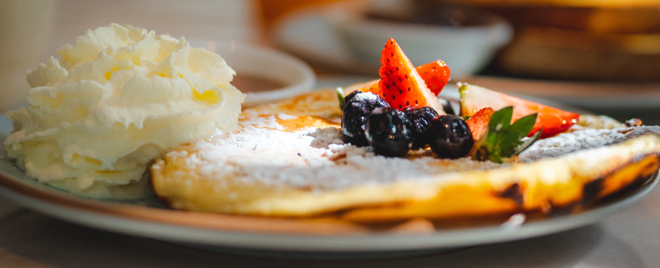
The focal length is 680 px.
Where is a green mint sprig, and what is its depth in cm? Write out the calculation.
Pixel: (507, 136)
Edge pixels: (477, 159), (536, 114)
Apparent size = sqrt((536 - 477)^2 + (159 - 114)^2) = 74 px
Actual size ≈ 2.1 cm
Distance from the camera = focal length * actual size / apparent size = 680 * 2.1 / 74 = 19.3 cm
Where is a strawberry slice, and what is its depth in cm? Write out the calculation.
Pixel: (521, 109)
Edge pixels: (458, 90), (576, 122)
Apparent size = sqrt((576 - 458)^2 + (122 - 90)^2) = 122 px
Actual size ≈ 4.1 cm
Distance from the camera = focal length * actual size / apparent size = 680 * 4.1 / 122 = 22.9 cm
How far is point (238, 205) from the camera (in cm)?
17.0
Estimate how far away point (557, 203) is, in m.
0.180
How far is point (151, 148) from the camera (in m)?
0.199
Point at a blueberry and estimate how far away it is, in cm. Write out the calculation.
Pixel: (358, 115)
Edge pixels: (347, 142), (368, 92)
Apparent size = sqrt((368 - 347)^2 + (142 - 92)^2) = 54 px
Actual size ≈ 1.6 cm
Distance from the camera = focal length * actual size / apparent size = 680 * 1.6 / 54 = 20.1 cm
